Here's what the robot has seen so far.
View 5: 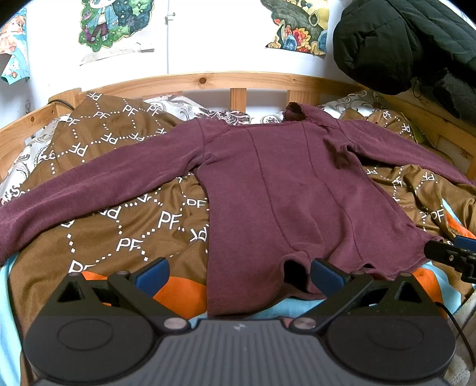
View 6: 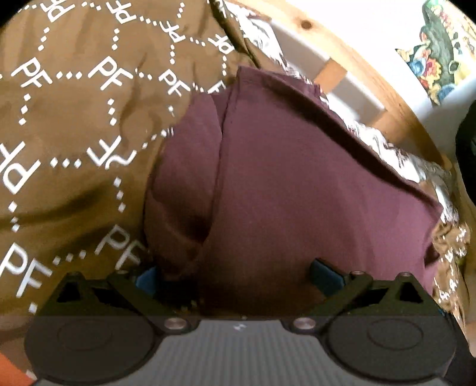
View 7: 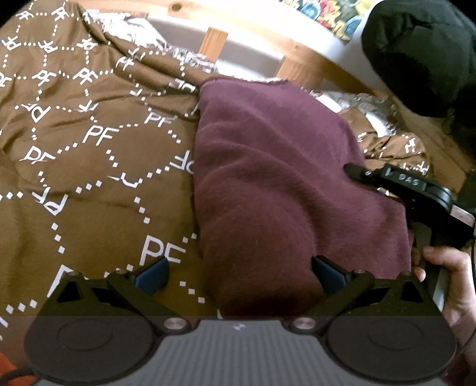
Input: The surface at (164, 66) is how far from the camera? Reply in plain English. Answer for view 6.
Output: The camera is separated from the surface at (164, 66) by 165 millimetres.
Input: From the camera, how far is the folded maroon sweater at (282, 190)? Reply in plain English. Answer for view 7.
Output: The folded maroon sweater at (282, 190) is at a depth of 156 millimetres.
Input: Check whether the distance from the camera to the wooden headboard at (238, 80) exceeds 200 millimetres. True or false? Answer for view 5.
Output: true
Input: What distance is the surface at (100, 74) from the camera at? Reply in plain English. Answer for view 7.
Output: In camera coordinates, the surface at (100, 74) has a depth of 223 millimetres.
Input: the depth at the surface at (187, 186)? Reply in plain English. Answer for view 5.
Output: From the lens, the surface at (187, 186) is about 361 millimetres away.
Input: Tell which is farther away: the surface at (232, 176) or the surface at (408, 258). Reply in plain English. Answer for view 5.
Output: From the camera's viewpoint, the farther of the surface at (232, 176) and the surface at (408, 258) is the surface at (232, 176).
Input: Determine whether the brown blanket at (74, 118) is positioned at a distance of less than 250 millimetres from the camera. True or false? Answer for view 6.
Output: true
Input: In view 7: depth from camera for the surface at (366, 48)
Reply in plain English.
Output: The surface at (366, 48) sits 283 millimetres from the camera.
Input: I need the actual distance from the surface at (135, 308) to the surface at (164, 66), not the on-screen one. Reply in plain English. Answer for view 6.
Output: The segment joining the surface at (135, 308) and the surface at (164, 66) has a length of 197 millimetres.
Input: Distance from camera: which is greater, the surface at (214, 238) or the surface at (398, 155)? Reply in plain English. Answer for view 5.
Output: Between the surface at (398, 155) and the surface at (214, 238), the one that lies farther from the camera is the surface at (398, 155).
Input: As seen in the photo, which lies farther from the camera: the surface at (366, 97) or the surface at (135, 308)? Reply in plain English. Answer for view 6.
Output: Looking at the surface at (366, 97) and the surface at (135, 308), the one further back is the surface at (366, 97).
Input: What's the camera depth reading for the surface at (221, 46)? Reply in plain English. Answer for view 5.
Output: Along the camera's viewing axis, the surface at (221, 46) is 548 millimetres out.
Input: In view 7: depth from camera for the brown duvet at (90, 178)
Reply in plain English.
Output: The range from the camera to the brown duvet at (90, 178) is 149 millimetres.
